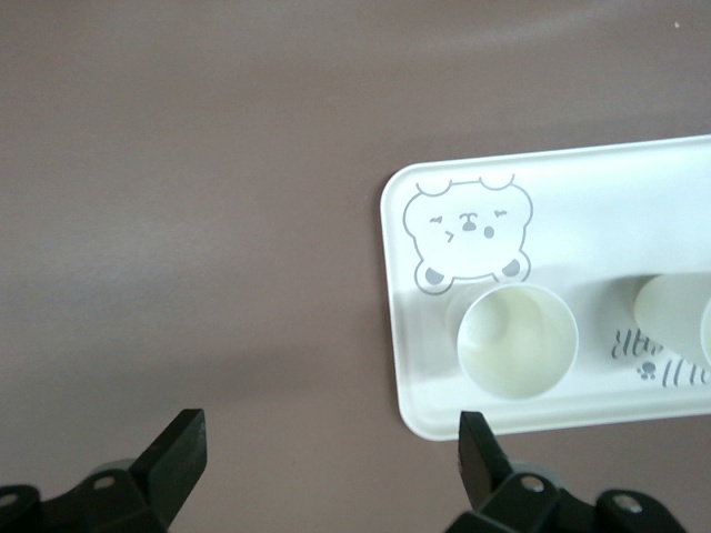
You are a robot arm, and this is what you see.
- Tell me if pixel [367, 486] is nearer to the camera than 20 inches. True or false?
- True.
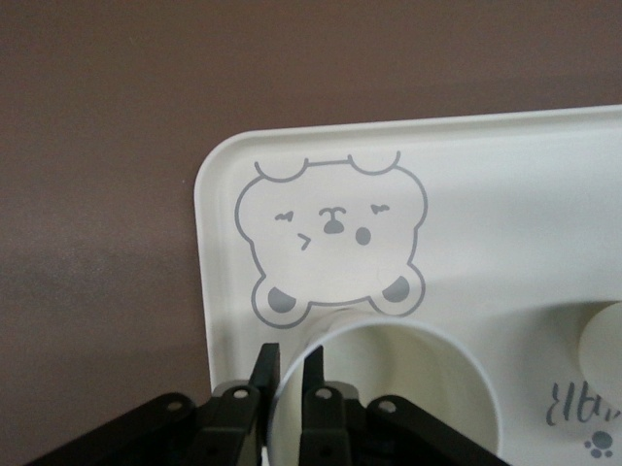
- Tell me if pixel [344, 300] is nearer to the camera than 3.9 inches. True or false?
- False.
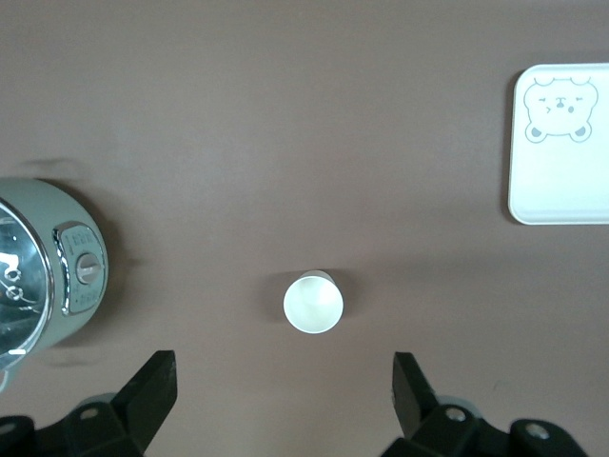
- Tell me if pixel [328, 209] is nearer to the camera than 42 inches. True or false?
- True.
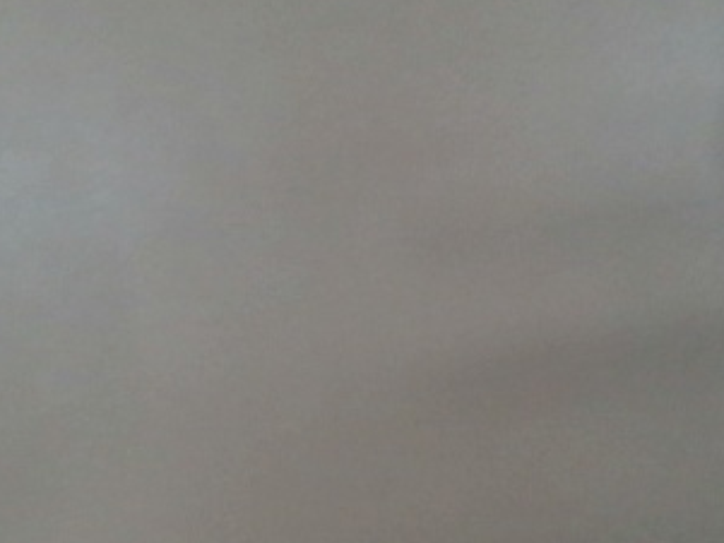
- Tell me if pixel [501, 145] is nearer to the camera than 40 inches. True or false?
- True.
